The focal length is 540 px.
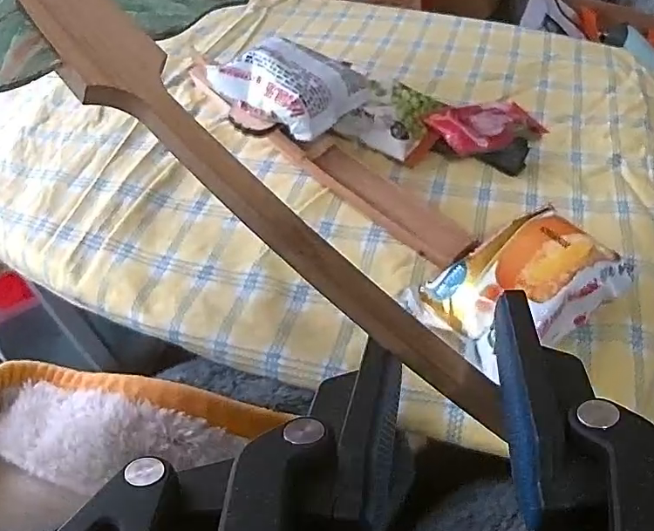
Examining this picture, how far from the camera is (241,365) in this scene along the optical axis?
0.258 m

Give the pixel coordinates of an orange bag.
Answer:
(529, 276)

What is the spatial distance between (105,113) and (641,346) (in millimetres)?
434

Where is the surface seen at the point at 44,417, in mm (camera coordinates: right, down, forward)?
(-125, 69, 206)

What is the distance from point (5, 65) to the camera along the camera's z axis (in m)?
0.102

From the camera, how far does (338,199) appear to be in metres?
0.326

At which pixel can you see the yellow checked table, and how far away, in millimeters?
(180, 250), 311 millimeters

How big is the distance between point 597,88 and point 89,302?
0.399 metres

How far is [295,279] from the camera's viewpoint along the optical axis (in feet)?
0.949

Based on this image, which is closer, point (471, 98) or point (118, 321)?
point (118, 321)

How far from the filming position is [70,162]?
38.7 cm

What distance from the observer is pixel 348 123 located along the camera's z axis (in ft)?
1.137

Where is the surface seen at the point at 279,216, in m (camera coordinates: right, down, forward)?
(-0.010, -0.009, 0.106)

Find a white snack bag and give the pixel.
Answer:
(293, 90)

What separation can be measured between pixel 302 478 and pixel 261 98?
28.6 cm

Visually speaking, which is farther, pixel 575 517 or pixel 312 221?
pixel 312 221

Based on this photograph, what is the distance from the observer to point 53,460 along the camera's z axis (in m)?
0.190

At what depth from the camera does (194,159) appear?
0.105 m

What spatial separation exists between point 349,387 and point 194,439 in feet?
0.417

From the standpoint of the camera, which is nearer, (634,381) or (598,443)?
(598,443)
